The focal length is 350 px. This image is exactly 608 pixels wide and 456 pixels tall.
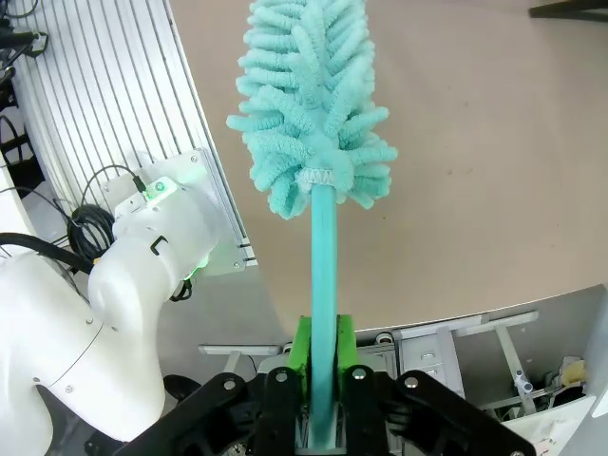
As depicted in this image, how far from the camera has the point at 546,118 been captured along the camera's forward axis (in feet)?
0.959

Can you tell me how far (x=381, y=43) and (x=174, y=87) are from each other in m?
0.331

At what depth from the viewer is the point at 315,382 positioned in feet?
0.380

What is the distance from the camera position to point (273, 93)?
0.128 meters

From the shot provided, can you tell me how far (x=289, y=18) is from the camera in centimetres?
12.9

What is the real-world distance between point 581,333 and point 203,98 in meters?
1.867

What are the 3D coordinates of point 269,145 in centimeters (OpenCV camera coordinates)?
(-1.0, -3.5, 12.9)

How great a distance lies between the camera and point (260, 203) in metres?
0.431

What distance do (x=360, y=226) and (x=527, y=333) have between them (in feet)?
4.697

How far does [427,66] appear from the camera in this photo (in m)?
0.309

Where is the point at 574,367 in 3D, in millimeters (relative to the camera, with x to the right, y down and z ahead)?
(1429, 664, 1273)

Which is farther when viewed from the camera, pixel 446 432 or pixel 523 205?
pixel 523 205

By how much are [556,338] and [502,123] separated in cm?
156.1

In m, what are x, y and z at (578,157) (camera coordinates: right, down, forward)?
(0.326, -0.093, 0.298)

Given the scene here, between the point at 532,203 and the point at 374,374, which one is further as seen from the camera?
the point at 532,203

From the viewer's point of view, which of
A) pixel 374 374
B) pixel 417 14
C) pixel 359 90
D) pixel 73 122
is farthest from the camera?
pixel 73 122

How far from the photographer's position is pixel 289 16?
5.13 inches

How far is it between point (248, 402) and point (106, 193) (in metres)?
0.652

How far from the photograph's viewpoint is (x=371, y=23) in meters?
0.300

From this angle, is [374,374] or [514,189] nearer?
[374,374]

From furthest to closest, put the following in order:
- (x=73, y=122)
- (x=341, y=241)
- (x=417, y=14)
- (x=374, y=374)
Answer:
(x=73, y=122), (x=341, y=241), (x=417, y=14), (x=374, y=374)

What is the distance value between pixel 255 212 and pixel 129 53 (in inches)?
13.76

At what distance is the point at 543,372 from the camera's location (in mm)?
1409
